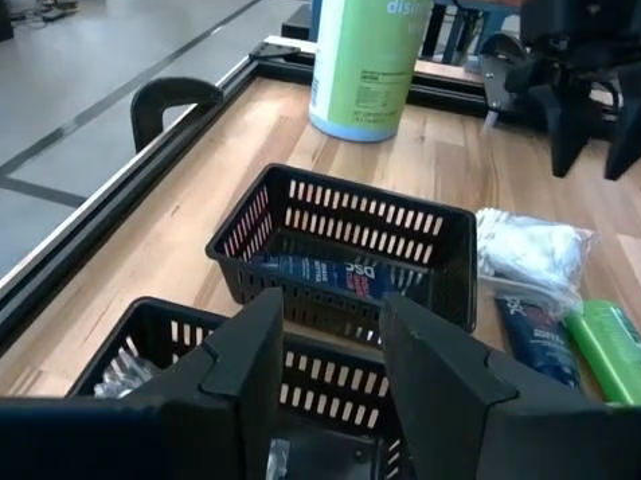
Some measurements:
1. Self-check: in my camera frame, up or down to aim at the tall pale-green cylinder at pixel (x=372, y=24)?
up
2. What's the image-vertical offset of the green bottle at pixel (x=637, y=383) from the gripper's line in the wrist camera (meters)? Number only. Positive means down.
0.106
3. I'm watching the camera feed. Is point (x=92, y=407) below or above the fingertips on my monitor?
below
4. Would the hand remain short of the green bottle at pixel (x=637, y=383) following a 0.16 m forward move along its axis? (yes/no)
no
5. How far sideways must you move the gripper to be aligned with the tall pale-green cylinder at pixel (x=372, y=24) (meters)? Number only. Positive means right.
0.064
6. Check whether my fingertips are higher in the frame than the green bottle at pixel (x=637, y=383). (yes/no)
yes
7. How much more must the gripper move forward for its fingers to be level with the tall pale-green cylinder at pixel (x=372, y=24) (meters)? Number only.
0.358
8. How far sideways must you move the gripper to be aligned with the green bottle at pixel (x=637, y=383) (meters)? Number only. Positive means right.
0.188
